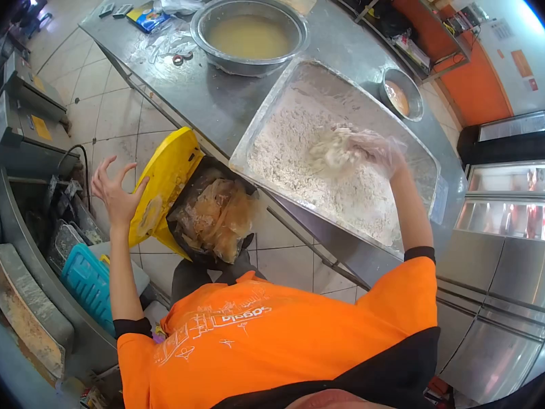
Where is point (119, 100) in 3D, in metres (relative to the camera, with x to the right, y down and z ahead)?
(-1.060, -0.720, 1.029)

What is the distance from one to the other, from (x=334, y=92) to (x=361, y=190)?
0.923ft

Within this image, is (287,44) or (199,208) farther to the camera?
(199,208)

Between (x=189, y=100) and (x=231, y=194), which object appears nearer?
(x=189, y=100)

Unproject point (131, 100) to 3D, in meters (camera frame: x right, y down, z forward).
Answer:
(-0.955, -0.703, 1.050)

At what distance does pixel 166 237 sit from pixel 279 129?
735 mm

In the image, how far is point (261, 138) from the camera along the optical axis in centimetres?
45.5

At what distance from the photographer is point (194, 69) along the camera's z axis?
18.35 inches

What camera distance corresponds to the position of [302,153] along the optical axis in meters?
0.52

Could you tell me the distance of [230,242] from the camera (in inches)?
31.02

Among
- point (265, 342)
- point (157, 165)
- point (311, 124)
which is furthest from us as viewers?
point (311, 124)

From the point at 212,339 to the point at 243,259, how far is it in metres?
0.55

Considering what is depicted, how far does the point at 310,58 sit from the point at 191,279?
2.763 feet

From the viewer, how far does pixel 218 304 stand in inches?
15.25

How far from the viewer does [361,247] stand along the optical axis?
1.931 ft

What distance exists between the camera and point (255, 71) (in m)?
0.45

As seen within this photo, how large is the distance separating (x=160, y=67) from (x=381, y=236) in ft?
2.69

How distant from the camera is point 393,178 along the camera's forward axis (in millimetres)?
369

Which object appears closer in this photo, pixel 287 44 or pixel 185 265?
pixel 287 44

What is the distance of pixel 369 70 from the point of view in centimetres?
59.8

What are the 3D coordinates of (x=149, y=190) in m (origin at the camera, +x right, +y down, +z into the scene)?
(-0.305, -0.035, 0.454)

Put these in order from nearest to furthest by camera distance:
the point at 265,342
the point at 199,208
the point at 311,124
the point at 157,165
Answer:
1. the point at 265,342
2. the point at 157,165
3. the point at 311,124
4. the point at 199,208

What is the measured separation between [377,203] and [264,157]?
0.38 m
